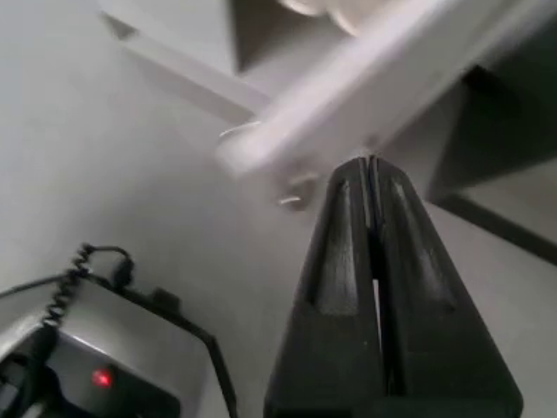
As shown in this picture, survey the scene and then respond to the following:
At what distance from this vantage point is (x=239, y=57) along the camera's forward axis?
79.1cm

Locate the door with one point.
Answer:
(408,51)

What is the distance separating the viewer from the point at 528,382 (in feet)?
3.209

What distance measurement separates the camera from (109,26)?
971mm

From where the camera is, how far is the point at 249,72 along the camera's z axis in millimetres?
808
